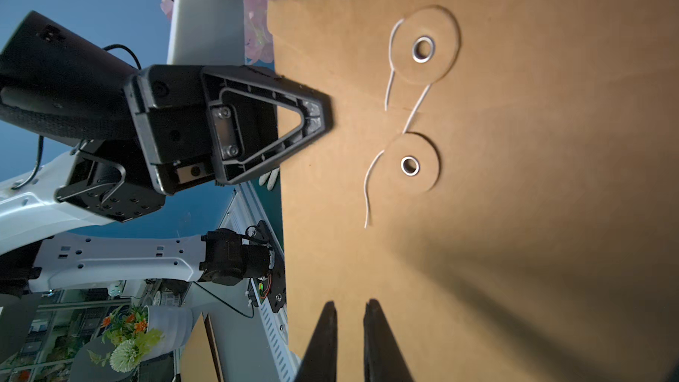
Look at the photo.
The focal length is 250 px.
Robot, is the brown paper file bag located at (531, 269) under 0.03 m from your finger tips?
Nope
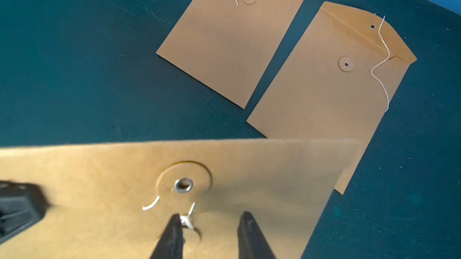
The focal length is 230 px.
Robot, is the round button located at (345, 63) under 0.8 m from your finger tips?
Yep
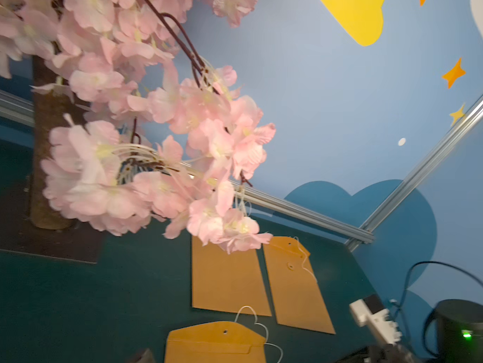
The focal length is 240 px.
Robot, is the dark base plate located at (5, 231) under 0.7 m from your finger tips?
Yep
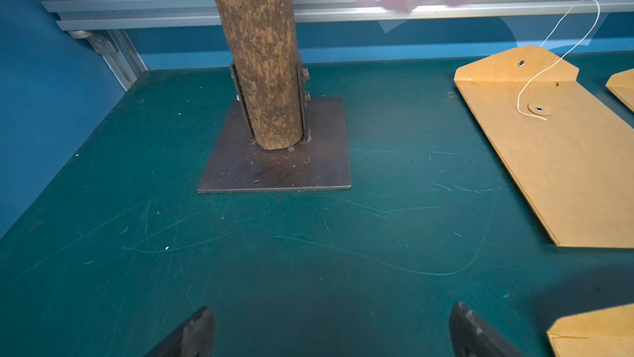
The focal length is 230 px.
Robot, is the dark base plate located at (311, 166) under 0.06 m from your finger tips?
Nope
